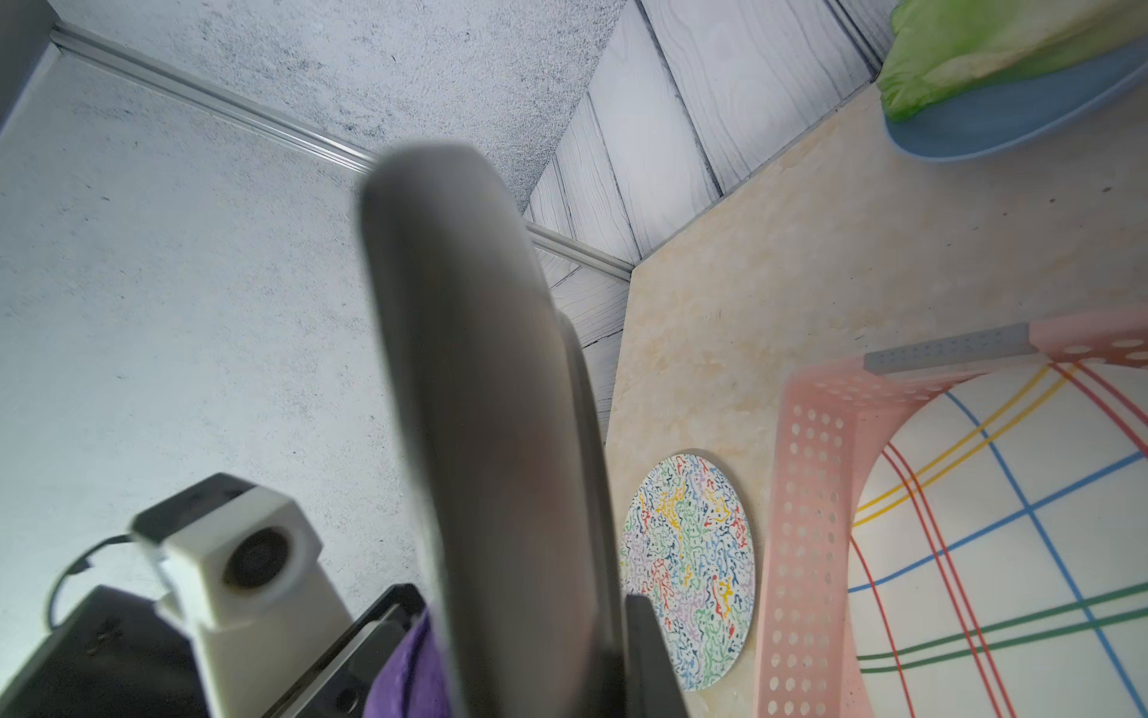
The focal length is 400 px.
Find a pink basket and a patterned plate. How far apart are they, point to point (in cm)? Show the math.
Pink basket: pixel (846, 407), depth ≈ 34.1 cm
Patterned plate: pixel (687, 544), depth ≈ 49.9 cm
Difference in the image plane ≈ 19.0 cm
Depth difference = 49.9 - 34.1 = 15.8 cm
Total distance = √(difference in the image plane² + depth difference²) = √(19.0² + 15.8²) = 24.7 cm
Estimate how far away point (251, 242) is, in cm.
60.3
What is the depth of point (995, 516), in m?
0.25
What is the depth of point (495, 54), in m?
0.49
